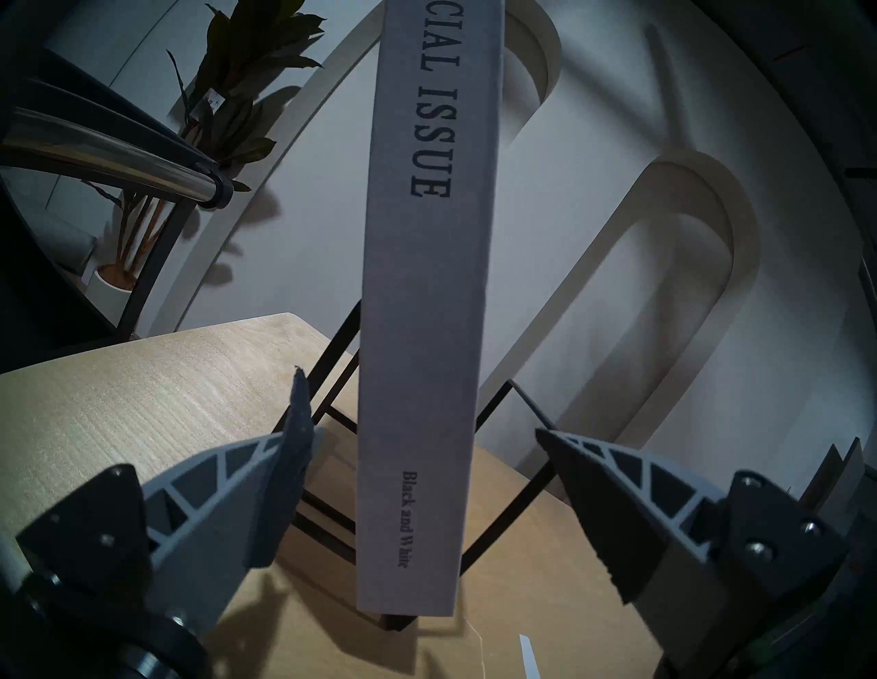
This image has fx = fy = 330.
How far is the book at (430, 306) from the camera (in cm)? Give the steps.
True span ≈ 3.6 cm
Opposite edges: (361, 302), (484, 310)
Span in pixels = √((484 - 361)² + (310 - 302)²) = 123 px
Depth = focal length × true span / span in pixels = 330 × 3.6 / 123 = 9.7 cm
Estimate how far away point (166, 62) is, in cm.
127.3
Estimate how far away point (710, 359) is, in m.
1.37
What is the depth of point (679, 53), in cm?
117.7
